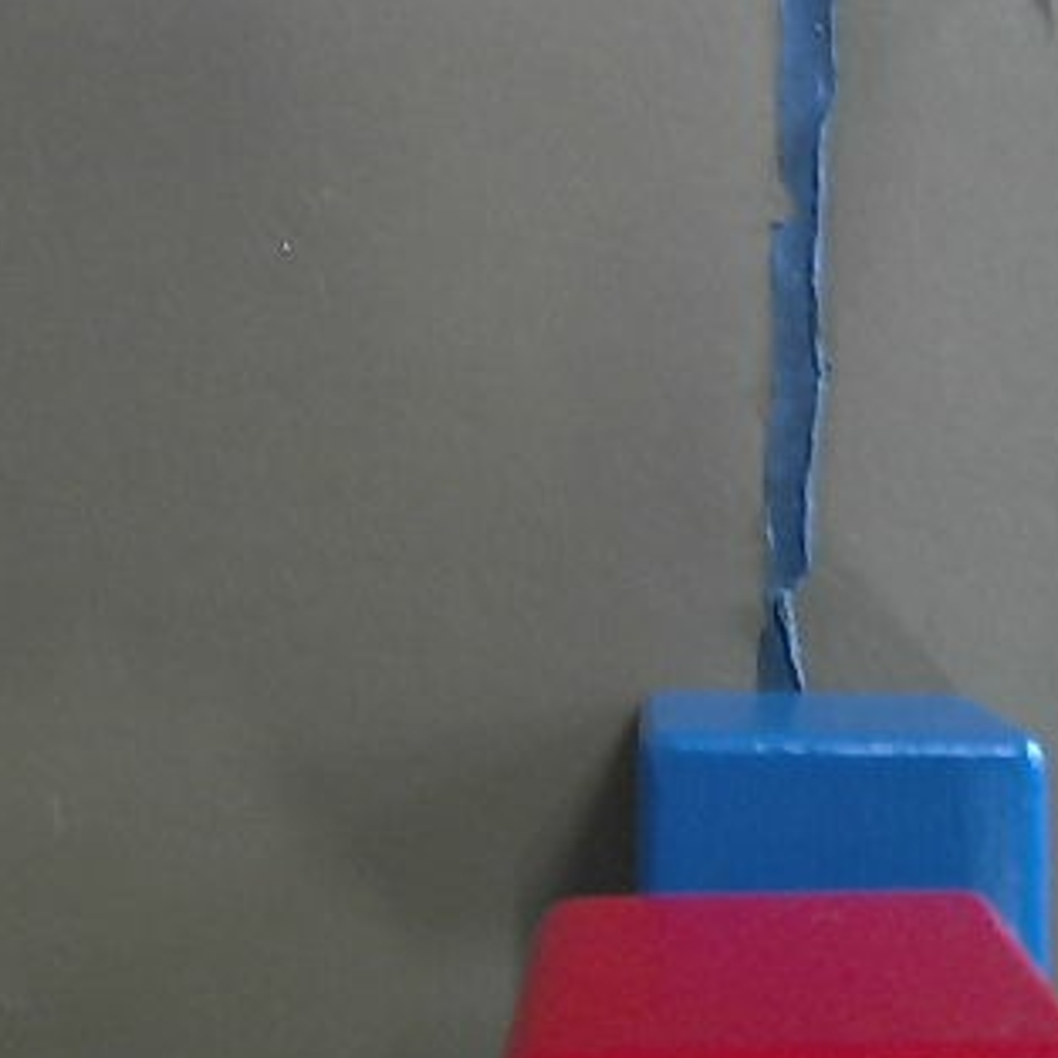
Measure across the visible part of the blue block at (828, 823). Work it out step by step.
True size: about 4.9 cm
Edge pixels: (644, 818), (1046, 831)
Apparent size = sqrt((1046 - 644)^2 + (831 - 818)^2) = 402 px
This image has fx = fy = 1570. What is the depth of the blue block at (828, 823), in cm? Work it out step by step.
Distance from the camera = focal length * true size / apparent size = 1570 * 4.9 / 402 = 19.1 cm
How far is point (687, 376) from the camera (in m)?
0.246
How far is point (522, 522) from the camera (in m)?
0.244
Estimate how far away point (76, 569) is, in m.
0.243
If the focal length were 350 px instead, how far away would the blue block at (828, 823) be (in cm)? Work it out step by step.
Distance from the camera = focal length * true size / apparent size = 350 * 4.9 / 402 = 4.3 cm
